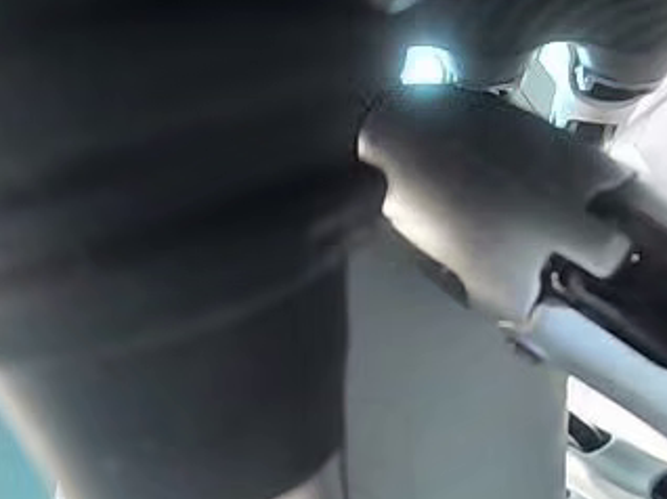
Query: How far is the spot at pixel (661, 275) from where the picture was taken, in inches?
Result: ~2.6 in
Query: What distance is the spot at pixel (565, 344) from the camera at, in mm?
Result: ~72 mm
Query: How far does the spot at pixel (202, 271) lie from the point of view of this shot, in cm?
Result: ~5.5 cm
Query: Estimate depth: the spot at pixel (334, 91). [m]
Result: ~0.061 m
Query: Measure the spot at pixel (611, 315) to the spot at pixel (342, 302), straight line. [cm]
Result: ~2.9 cm
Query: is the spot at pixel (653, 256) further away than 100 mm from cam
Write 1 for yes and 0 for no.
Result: 0
